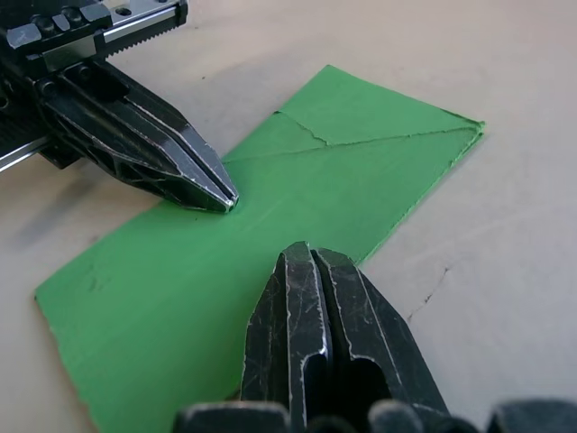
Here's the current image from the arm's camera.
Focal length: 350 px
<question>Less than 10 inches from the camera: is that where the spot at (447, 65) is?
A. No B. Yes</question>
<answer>B</answer>
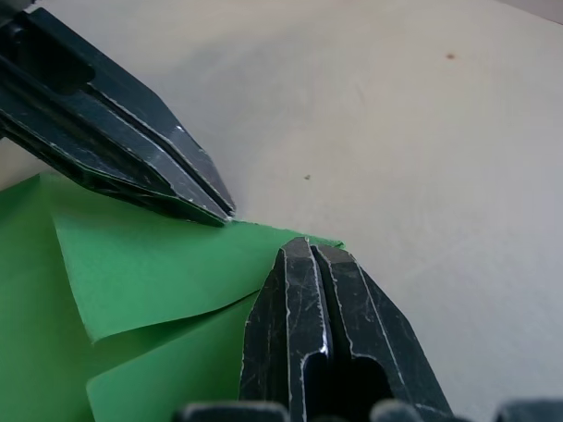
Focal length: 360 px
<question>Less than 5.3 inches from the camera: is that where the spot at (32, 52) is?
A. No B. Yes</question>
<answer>B</answer>
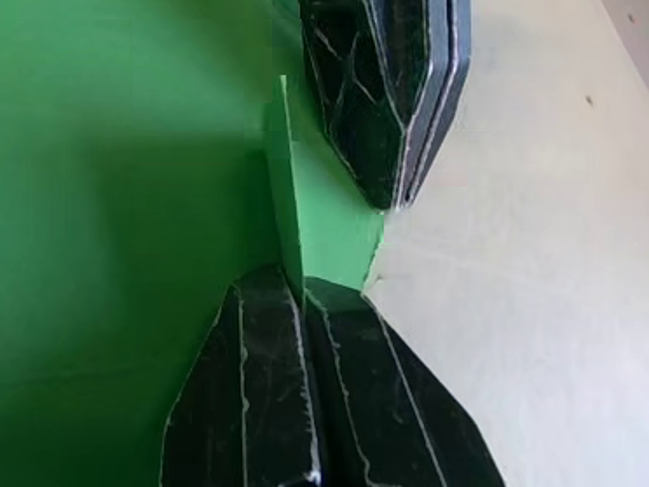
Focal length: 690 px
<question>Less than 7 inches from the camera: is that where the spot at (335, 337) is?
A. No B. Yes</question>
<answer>B</answer>
